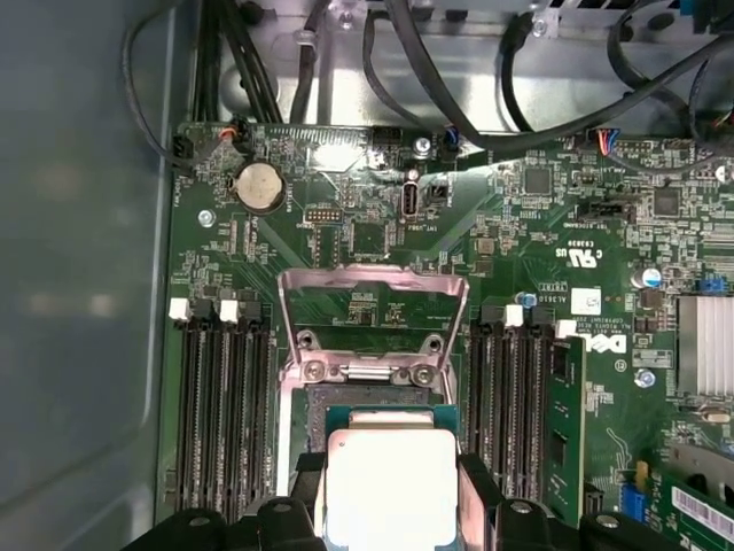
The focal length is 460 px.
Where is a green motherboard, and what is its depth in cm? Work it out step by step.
Pixel: (577, 251)
Endpoints: (171, 319), (678, 338)
Span in the image = √((678 - 171)² + (338 - 319)²) = 507 px
Real span ≈ 21.9 cm
Depth = focal length · real span / span in the image = 460 · 21.9 / 507 = 19.9 cm
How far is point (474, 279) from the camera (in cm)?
20.0
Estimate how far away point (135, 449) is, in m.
0.183
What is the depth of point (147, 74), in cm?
18.0
